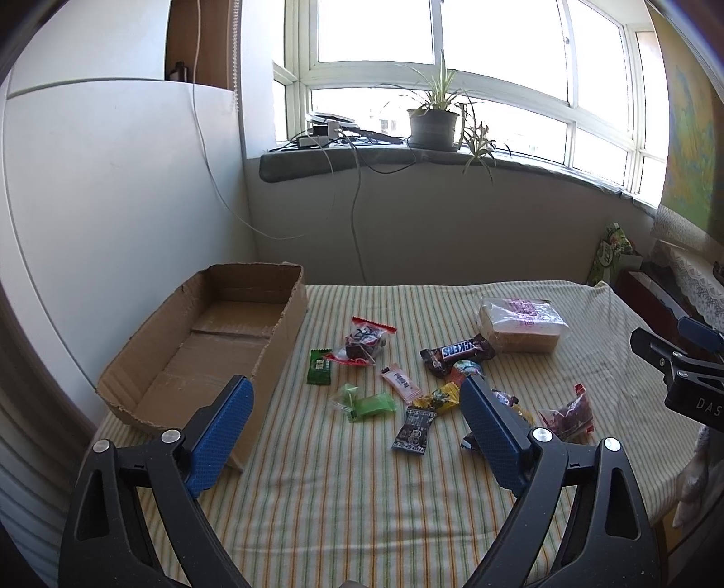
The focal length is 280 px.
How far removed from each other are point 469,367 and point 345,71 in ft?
4.645

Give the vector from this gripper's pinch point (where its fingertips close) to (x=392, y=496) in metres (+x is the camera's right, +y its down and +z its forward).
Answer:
(0.028, 0.115, 0.043)

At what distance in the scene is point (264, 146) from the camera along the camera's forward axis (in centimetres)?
73.4

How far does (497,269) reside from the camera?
0.775m

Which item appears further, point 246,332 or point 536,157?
point 536,157

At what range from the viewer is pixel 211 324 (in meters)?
0.343

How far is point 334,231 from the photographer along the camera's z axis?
2.380 feet

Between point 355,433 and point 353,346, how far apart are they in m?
0.091

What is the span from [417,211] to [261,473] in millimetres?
668

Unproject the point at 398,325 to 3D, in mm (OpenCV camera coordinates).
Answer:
(53, 32, 349)

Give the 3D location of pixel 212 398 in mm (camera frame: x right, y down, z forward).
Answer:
(-147, 100, 245)

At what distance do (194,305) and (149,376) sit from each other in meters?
0.128

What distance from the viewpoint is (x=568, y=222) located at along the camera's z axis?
68.1 cm

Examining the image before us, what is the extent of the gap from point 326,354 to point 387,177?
511mm

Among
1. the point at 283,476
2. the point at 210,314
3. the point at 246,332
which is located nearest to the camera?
the point at 283,476

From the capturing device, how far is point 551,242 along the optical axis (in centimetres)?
72.1

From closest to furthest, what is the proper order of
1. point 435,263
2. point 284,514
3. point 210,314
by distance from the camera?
point 284,514 → point 210,314 → point 435,263

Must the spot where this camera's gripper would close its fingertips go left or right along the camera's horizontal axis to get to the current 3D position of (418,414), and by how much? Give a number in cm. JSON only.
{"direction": "right", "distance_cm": 5.6}

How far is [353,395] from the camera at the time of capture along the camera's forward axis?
0.254m

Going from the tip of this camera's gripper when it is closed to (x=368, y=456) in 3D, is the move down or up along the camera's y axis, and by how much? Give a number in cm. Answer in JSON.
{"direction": "down", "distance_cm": 9.3}

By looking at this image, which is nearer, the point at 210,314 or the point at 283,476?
the point at 283,476

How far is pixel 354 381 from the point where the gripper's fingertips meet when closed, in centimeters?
15.6

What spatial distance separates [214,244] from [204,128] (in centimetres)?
25.6

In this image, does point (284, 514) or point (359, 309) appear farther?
point (359, 309)

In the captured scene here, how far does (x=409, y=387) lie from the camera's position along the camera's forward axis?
266 millimetres

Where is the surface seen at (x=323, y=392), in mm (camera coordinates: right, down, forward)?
(-33, 92, 267)

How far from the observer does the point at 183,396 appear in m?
0.241
